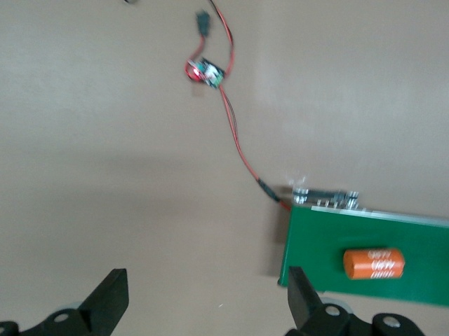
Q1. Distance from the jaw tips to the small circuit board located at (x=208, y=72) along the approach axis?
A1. 13.3 inches

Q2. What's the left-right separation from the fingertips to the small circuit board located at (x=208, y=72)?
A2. left: 0.9 inches

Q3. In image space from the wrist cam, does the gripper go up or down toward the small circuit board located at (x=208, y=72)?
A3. up

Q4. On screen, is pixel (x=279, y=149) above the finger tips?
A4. yes

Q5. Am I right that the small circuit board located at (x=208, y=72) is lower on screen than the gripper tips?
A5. no

